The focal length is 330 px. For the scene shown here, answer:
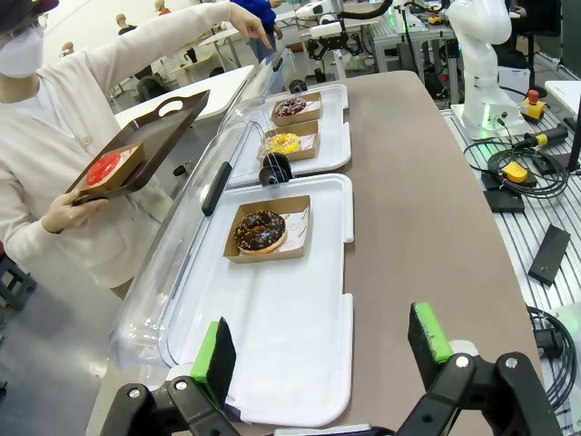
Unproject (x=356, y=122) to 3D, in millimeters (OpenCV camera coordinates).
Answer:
(171, -258, 808)

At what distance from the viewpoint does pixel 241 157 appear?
2.645ft

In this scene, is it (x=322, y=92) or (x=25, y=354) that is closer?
(x=322, y=92)

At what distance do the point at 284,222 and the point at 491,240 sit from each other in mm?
347

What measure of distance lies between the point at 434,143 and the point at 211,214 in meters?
0.531

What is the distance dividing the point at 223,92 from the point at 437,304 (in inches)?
52.23

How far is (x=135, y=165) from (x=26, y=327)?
2381mm

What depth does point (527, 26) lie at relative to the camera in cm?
169.4

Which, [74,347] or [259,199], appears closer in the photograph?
[259,199]

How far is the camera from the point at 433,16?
2.154 meters

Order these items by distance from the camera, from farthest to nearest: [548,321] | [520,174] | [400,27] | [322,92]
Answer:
[400,27], [322,92], [520,174], [548,321]

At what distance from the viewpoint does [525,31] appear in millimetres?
1734

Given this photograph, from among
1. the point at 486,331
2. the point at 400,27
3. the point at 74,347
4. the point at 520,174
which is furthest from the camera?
the point at 400,27

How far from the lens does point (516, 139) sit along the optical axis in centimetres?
80.0

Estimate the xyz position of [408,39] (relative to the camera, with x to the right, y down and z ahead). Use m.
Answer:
(0.867, -1.329, 2.026)

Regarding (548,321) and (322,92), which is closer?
(548,321)

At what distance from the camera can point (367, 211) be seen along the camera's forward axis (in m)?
0.572

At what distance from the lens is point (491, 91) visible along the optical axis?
2.579ft

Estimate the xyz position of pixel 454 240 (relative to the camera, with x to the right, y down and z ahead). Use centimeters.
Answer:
(26.0, 2.8, 47.4)

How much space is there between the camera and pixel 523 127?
2.666ft

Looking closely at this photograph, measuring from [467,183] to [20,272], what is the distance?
3.045m

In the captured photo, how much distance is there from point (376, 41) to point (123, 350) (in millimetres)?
2573

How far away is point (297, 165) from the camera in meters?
0.705
